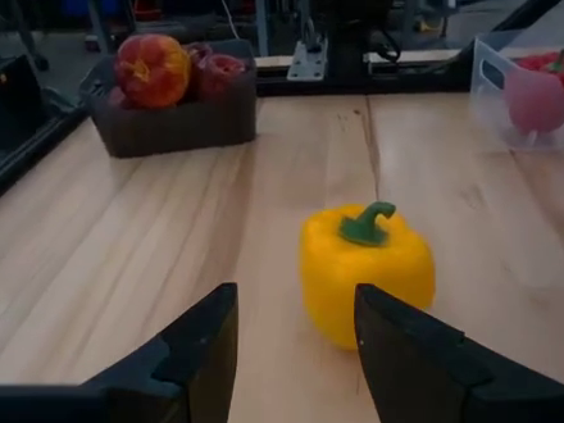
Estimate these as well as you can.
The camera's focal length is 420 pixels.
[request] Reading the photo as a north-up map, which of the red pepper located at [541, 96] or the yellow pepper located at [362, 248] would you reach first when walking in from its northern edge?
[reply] The red pepper
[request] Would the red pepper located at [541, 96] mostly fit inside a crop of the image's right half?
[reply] Yes
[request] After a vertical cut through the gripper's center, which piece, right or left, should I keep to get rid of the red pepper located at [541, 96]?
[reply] Left
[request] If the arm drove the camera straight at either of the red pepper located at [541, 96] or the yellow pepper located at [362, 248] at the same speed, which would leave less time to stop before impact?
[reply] The yellow pepper
